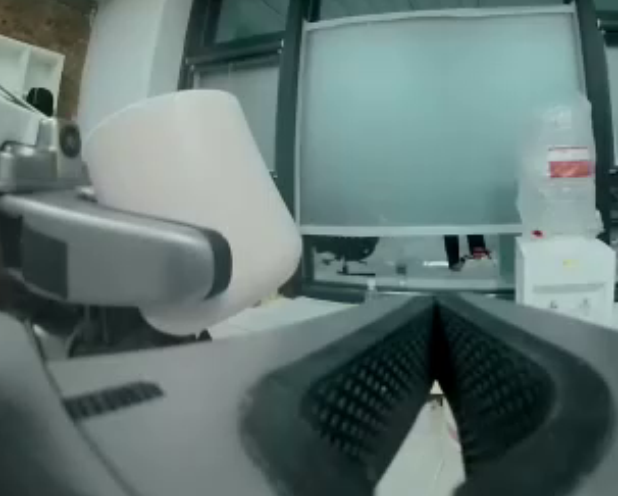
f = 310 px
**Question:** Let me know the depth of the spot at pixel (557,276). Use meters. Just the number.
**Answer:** 0.745

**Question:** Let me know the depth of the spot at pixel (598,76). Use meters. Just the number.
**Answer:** 0.834

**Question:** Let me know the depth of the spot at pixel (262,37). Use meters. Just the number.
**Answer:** 1.689

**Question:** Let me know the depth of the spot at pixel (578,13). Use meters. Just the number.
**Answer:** 0.802

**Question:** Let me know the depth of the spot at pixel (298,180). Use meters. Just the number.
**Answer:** 1.824

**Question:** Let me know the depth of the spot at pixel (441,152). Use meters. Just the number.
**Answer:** 1.397

